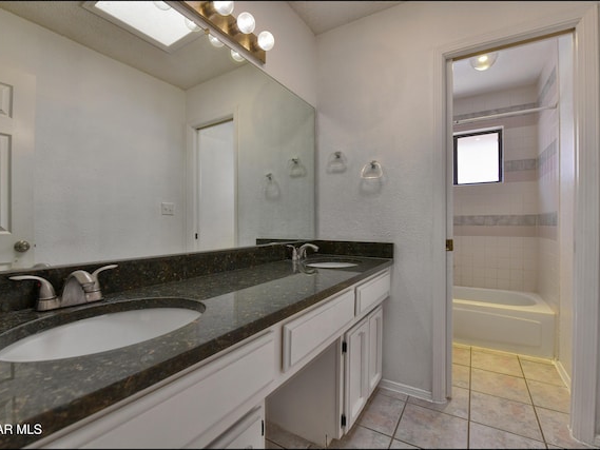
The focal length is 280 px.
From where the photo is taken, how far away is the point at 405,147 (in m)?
1.47

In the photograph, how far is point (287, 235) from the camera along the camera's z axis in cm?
157

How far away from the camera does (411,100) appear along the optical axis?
145cm

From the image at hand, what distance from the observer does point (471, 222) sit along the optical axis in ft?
8.86

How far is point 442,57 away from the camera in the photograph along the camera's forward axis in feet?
4.48

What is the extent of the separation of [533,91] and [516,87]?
0.13 m

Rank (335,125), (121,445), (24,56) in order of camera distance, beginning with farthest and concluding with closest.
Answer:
(335,125)
(24,56)
(121,445)

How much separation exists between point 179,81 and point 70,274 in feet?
2.22

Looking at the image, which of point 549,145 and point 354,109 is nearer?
point 354,109

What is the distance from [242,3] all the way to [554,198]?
2.34 m

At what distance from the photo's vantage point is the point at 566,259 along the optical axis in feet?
5.23

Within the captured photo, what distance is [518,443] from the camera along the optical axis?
3.44 ft

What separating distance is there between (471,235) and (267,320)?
271 centimetres

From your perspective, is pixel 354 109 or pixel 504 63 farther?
pixel 504 63

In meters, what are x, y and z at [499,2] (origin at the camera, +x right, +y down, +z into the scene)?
(0.86, -0.96, 1.20)

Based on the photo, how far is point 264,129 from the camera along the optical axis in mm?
1414

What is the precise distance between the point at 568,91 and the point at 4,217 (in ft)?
7.67

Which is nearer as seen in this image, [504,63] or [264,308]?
[264,308]

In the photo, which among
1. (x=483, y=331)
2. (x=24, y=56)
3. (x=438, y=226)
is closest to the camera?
(x=24, y=56)

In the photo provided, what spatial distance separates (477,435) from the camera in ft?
3.55

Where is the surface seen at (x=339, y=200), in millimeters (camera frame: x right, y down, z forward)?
(235, -145, 1677)

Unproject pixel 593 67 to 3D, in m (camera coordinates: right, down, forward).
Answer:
(1.13, -0.60, 1.06)

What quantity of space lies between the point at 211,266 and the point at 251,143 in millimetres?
607
